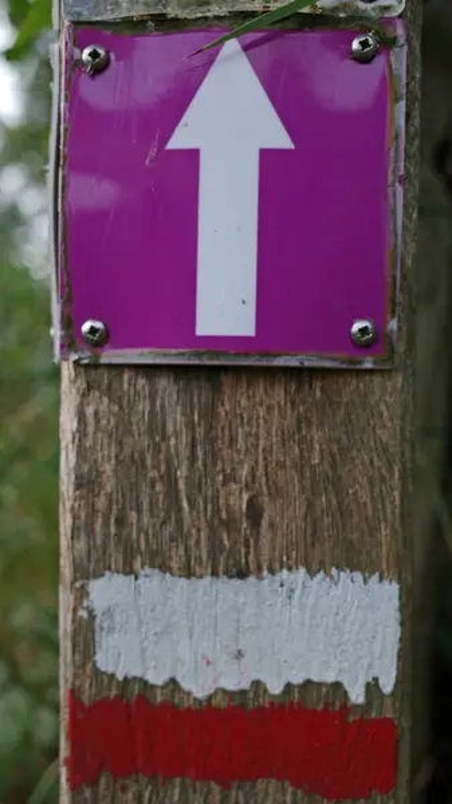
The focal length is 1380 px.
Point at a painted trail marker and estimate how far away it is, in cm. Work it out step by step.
Location: (231, 200)
Edges: (62, 264), (403, 136)
Apparent size = sqrt((403 - 62)**2 + (264 - 136)**2) = 364 px
True size ~ 10.3 cm
Depth = focal length * true size / apparent size = 1380 * 10.3 / 364 = 39.0 cm
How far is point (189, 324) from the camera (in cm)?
39.1
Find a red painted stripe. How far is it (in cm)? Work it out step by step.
Location: (234, 745)
Edges: (70, 737), (394, 756)
Apparent size = sqrt((394 - 70)**2 + (756 - 737)**2) = 325 px
True size ~ 9.5 cm
Depth = focal length * true size / apparent size = 1380 * 9.5 / 325 = 40.3 cm
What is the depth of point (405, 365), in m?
0.40
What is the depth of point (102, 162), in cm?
39.5
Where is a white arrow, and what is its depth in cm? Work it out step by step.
Location: (228, 188)
Edges: (226, 332), (234, 40)
Apparent size = sqrt((234 - 226)**2 + (332 - 40)**2) = 292 px
True size ~ 8.2 cm
Depth = focal length * true size / apparent size = 1380 * 8.2 / 292 = 38.8 cm
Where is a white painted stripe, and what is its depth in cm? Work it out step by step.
Location: (248, 629)
Edges: (95, 626), (399, 634)
Apparent size = sqrt((399 - 95)**2 + (634 - 626)**2) = 304 px
True size ~ 8.8 cm
Depth = focal length * true size / apparent size = 1380 * 8.8 / 304 = 39.9 cm
